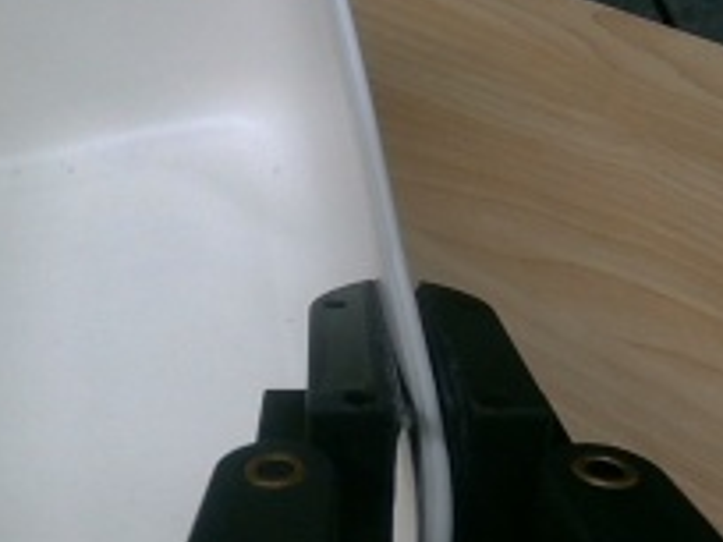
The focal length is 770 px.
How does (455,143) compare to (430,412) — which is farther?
(455,143)

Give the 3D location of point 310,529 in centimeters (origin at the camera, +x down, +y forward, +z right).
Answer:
(2.1, 6.2, -0.4)

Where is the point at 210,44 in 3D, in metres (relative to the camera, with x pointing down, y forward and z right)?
(-0.079, 0.271, -0.053)

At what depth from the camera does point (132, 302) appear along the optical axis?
9.94 inches

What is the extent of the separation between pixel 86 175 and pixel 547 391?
0.180 metres

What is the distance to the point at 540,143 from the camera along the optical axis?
295 millimetres

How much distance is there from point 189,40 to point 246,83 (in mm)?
24

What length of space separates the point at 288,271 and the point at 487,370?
6.75 inches

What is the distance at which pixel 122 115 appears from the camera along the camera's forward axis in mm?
286

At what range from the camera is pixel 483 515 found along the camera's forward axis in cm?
7.6

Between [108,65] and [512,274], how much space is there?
160mm

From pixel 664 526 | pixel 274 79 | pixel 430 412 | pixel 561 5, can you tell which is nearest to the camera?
pixel 664 526

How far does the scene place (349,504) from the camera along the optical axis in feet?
0.250

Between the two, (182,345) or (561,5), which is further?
(561,5)

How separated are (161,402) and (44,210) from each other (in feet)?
0.309

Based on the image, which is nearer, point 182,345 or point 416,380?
point 416,380

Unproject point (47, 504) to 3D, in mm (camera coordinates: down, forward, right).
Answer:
(68, 216, -92)

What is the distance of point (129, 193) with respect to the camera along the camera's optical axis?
0.909 ft

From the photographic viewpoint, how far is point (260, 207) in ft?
0.873

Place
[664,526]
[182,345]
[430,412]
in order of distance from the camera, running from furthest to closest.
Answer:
[182,345]
[430,412]
[664,526]

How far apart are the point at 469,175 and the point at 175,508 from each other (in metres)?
0.157

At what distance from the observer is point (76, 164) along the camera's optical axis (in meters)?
0.286

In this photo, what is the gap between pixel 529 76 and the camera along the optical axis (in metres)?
0.318
